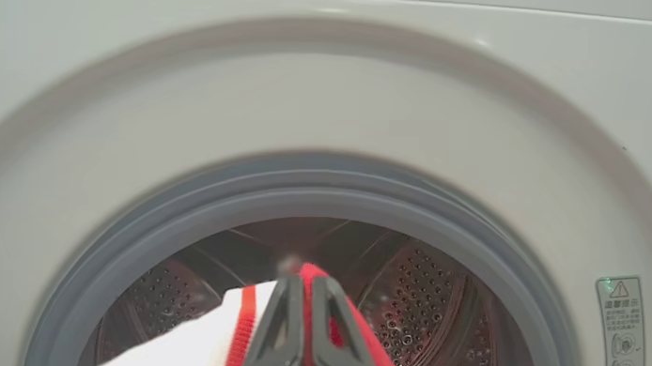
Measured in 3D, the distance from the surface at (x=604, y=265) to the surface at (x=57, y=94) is 10.6 in.
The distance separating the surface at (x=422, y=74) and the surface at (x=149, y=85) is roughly 4.8 in.
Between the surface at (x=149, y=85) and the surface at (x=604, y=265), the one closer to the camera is the surface at (x=149, y=85).
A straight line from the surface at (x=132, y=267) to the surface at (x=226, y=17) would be 4.8 in long.
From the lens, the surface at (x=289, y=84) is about 8.1 in away.
